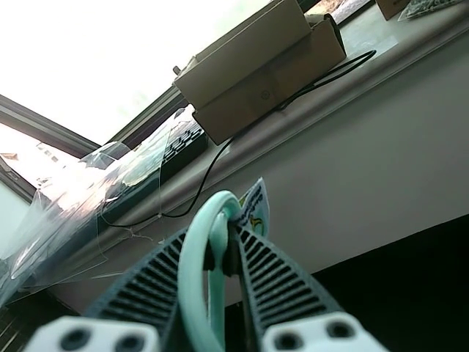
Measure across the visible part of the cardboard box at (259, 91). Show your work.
True size ≈ 18.1 cm
Edge pixels: (208, 134), (337, 29)
Size in pixels = sqrt((337 - 208)^2 + (134 - 29)^2) = 166 px
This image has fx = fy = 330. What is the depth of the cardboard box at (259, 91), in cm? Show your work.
Depth = focal length * true size / size in pixels = 330 * 18.1 / 166 = 36.0 cm
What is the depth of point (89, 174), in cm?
61.2
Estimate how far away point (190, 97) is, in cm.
36.8
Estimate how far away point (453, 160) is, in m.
0.40
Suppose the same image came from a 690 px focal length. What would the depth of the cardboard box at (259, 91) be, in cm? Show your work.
Depth = focal length * true size / size in pixels = 690 * 18.1 / 166 = 75.2 cm
